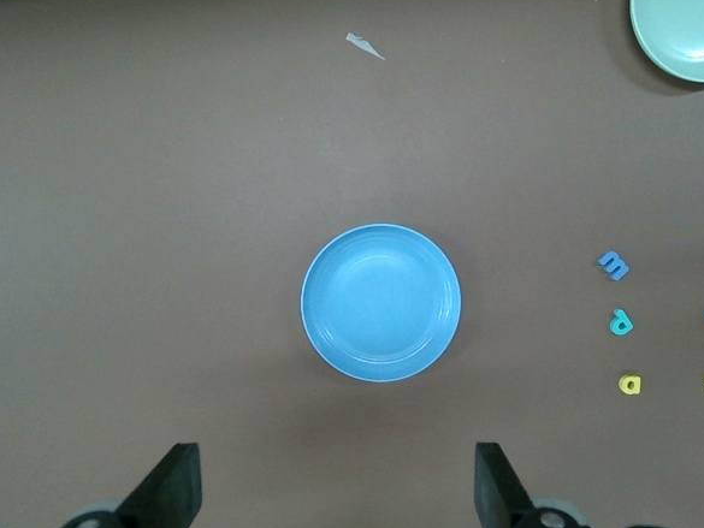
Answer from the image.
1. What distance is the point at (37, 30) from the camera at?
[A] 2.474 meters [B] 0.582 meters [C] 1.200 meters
B
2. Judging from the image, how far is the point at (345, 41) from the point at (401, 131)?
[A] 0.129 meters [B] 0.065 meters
A
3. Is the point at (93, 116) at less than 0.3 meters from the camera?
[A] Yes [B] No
B
